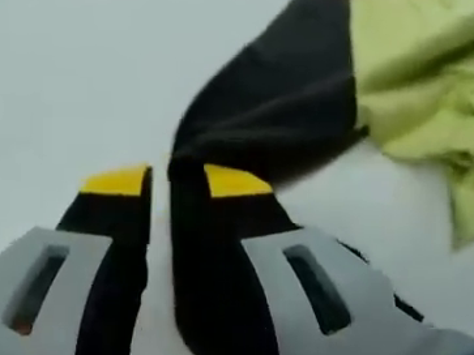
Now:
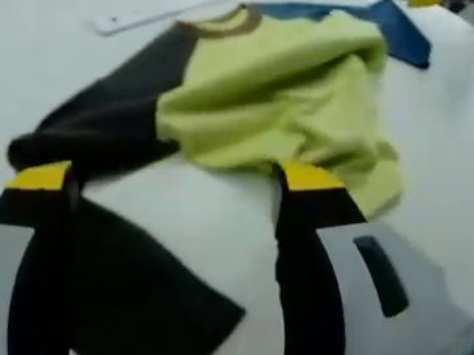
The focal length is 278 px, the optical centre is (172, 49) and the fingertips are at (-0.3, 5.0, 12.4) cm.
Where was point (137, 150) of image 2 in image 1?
[331, 141]
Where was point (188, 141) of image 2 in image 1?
[379, 126]
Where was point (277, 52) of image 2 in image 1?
[461, 19]
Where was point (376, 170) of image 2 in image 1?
out of view
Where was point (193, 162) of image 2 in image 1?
[383, 152]
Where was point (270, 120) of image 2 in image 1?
[440, 99]
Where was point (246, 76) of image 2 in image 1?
[432, 45]
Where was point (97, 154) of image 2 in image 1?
[284, 146]
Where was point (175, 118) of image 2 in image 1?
[371, 98]
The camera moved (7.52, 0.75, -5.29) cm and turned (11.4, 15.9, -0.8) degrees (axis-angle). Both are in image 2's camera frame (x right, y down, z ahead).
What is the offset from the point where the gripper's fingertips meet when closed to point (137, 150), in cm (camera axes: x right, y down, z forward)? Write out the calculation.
Same point in image 1: (331, 141)
Lens distortion: too large to triangulate
Estimated depth ≈ 18.7 cm
Right of the camera ≈ -2.5 cm
Down from the camera ≈ 7.2 cm
Offset = (right, down, depth) - fingertips = (-2.5, 7.2, 18.7) - (-0.3, 5.0, 12.4) = (-2.2, 2.2, 6.3) cm
Between the fingers? no
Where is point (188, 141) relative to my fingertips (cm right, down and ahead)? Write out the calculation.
Same point in image 1: (379, 126)
Lens distortion: too large to triangulate
Estimated depth ≈ 19.5 cm
Right of the camera ≈ 1.2 cm
Down from the camera ≈ 6.7 cm
Offset = (right, down, depth) - fingertips = (1.2, 6.7, 19.5) - (-0.3, 5.0, 12.4) = (1.5, 1.7, 7.1) cm
Between the fingers? no
